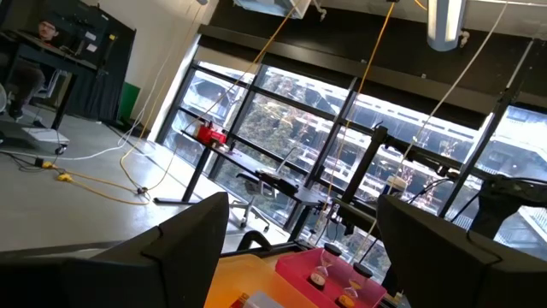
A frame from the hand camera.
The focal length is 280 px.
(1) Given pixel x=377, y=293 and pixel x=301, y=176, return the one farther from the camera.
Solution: pixel x=301, y=176
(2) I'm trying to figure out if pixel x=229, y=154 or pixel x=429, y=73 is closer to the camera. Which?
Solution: pixel x=229, y=154
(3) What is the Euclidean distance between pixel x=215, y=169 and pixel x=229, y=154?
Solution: about 1.87 meters
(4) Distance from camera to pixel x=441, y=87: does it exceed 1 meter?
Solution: yes
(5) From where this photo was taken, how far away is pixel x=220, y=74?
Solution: about 4.58 meters
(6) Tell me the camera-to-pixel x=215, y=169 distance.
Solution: about 4.41 meters
